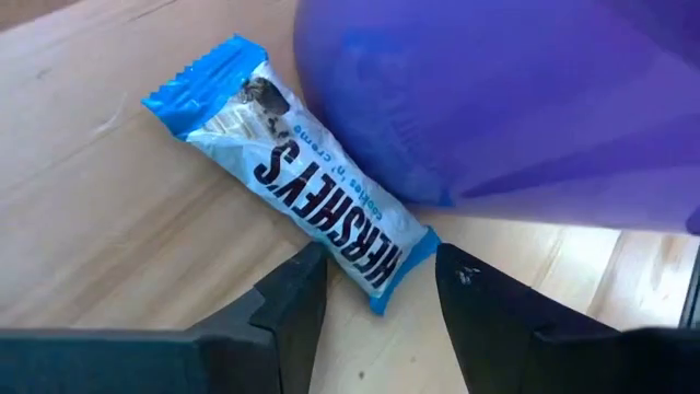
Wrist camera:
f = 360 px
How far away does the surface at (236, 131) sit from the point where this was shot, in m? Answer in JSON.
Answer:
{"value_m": 0.09}
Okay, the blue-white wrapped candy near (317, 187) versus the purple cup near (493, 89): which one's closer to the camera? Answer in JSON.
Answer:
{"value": "purple cup"}
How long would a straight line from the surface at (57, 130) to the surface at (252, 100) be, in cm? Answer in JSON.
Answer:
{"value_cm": 4}
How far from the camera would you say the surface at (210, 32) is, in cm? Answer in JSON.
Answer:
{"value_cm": 10}
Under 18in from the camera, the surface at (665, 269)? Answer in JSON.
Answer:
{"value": true}
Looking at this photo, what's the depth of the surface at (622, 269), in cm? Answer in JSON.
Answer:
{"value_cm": 20}
